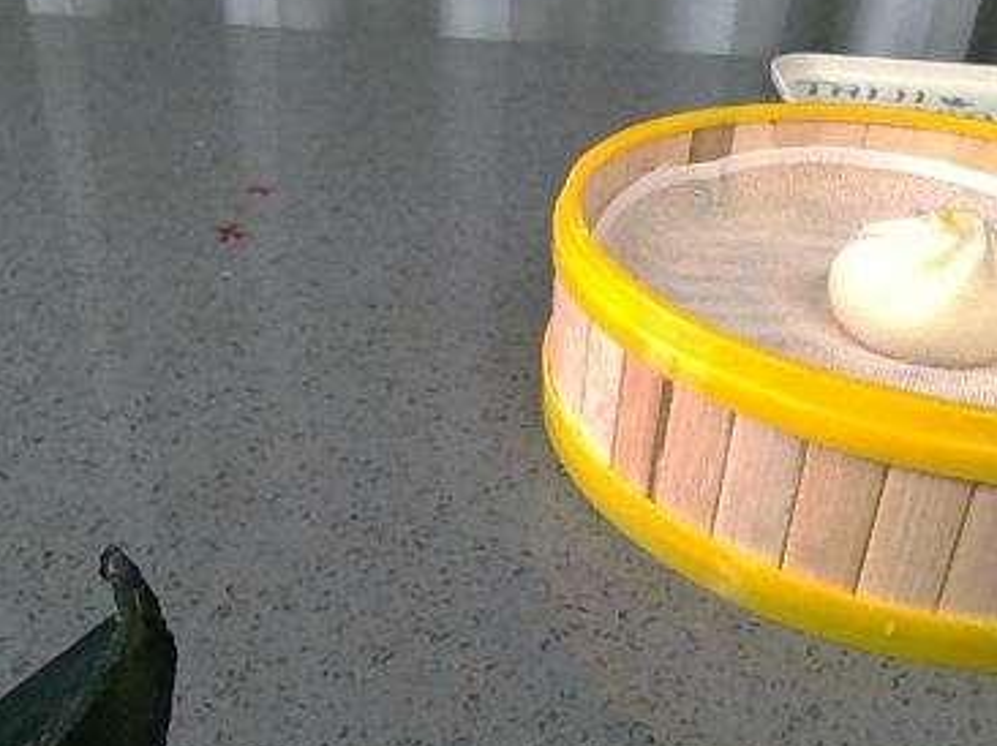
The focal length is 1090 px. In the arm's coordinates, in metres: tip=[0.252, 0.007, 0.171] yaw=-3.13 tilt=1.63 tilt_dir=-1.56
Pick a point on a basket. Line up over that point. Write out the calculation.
Basket: at (960, 447)
Where the gripper would land: below the image
Gap right in the image ≈ 0.081 m
Gap up in the image ≈ 0.110 m
Image right, in the arm's axes = (cos(yaw), sin(yaw)) = (cos(-3.13), sin(-3.13)) = (-1.000, -0.012)
Image up, in the arm's axes = (-sin(yaw), cos(yaw)) = (0.012, -1.000)
Move = gap right × image right + gap up × image up = 0.081 × (-1.000, -0.012) + 0.110 × (0.012, -1.000) = (-0.080, -0.111) m
Target = tip + move = (0.252, 0.007) + (-0.080, -0.111) = (0.172, -0.104) m
Distance to move = √((-0.080)² + (-0.111)²) = 0.137 m
Already lined up (within 0.02 m)? 0.137 ≥ 0.02, so no
